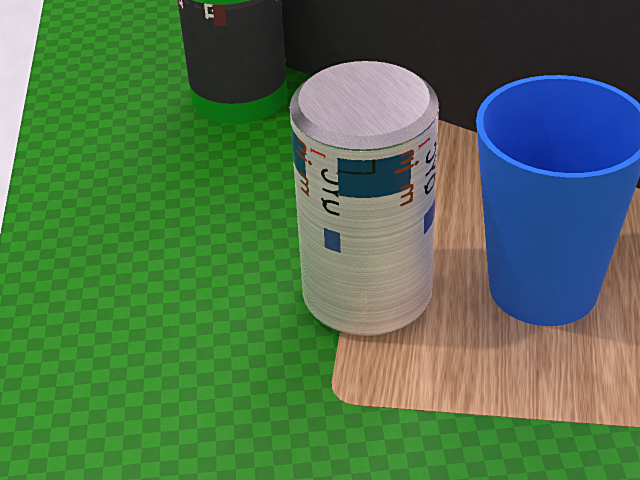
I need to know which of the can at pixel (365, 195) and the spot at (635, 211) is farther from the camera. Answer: the spot at (635, 211)
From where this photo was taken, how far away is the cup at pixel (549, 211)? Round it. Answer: 20 inches
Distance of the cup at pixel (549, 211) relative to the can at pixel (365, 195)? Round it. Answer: 3 inches
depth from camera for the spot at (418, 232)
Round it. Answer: 21 inches
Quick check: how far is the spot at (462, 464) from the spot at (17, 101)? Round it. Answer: 72 inches
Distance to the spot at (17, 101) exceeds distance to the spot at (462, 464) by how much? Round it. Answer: 66 inches
